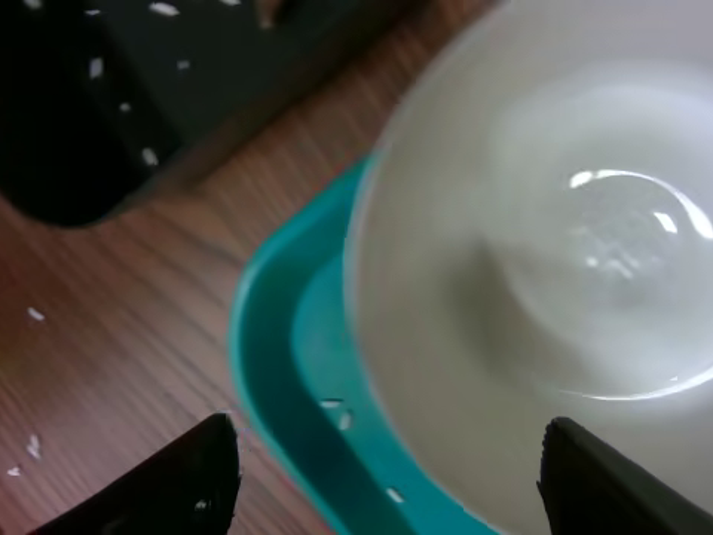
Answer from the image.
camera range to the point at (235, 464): 4 inches
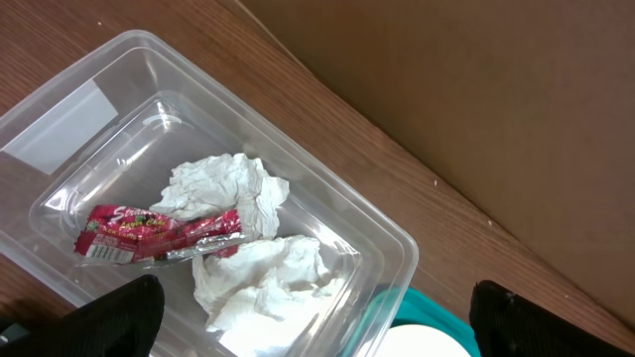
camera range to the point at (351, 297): 14 inches
